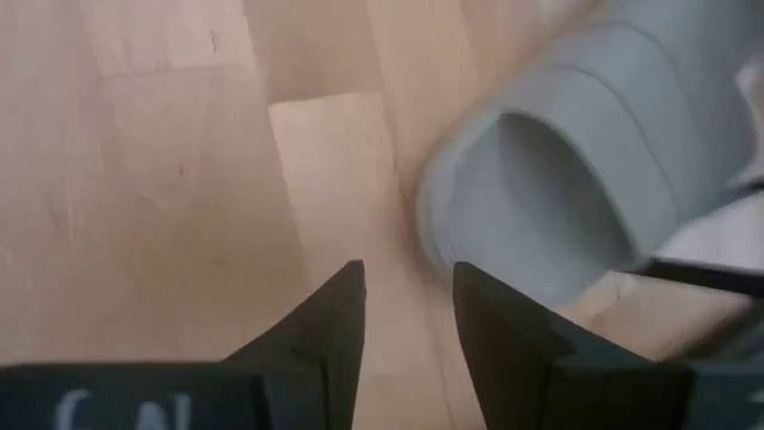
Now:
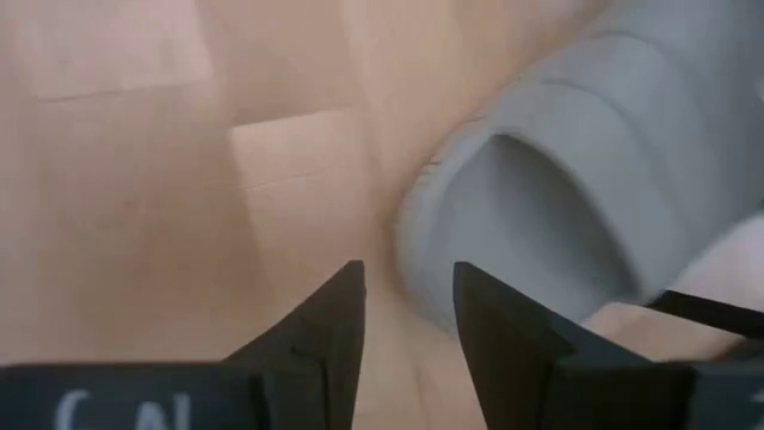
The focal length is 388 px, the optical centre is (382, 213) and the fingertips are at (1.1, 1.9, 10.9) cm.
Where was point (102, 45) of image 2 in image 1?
[159, 28]
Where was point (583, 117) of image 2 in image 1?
[583, 96]
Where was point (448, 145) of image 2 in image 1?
[460, 125]
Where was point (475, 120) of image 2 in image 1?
[484, 103]
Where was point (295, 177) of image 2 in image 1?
[326, 153]
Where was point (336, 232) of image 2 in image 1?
[362, 207]
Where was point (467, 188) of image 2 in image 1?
[480, 162]
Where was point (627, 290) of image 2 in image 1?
[625, 260]
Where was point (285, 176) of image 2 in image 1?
[318, 151]
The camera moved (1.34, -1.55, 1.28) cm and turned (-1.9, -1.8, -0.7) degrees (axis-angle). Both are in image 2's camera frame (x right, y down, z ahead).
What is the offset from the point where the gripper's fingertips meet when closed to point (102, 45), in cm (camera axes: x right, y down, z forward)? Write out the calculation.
Same point in image 1: (159, 28)
Lens distortion: small
Corrected for the turn = (159, 28) rotated by (1.9, 1.8, 0.7) degrees = (174, 13)
Disparity in x = 174 - 102 = 72 px
Pixels from centre = 174 - 382 = -208 px
Depth = (focal length · move right - pixels from centre · move ahead) / disparity = (388 · 1.34 - (-208) · 1.28) / 72 = (519.92 - (-266.24)) / 72 = 786.16 / 72 = 10.9 cm
Right of the camera ≈ -8.0 cm
Down from the camera ≈ -4.8 cm
Offset = (right, down, depth) - fingertips = (-8.0, -4.8, 10.9) - (1.1, 1.9, 10.9) = (-9.1, -6.7, 0.0) cm
Between the fingers? no
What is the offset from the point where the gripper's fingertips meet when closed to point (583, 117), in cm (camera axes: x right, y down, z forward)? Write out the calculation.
Same point in image 1: (583, 96)
Lens distortion: small
Corrected for the turn = (583, 96) rotated by (1.9, 1.8, 0.7) degrees = (603, 82)
Disparity in y = 82 - 117 = -35 px
Pixels from centre = 82 - 213 = -131 px
Depth = (focal length · move down - pixels from centre · move ahead) / disparity = (388 · (-1.55) - (-131) · 1.28) / (-35) = (-601.4 - (-167.68)) / (-35) = -433.72 / (-35) = 12.4 cm
Right of the camera = (x - centre x) · depth / focal length = (583 - 382) · 12.4 / 388 = 6.4 cm
Down from the camera = (y - centre y) · depth / focal length = (117 - 213) · 12.4 / 388 = -3.1 cm
Offset = (right, down, depth) - fingertips = (6.4, -3.1, 12.4) - (1.1, 1.9, 10.9) = (5.3, -5.0, 1.5) cm
Between the fingers? no
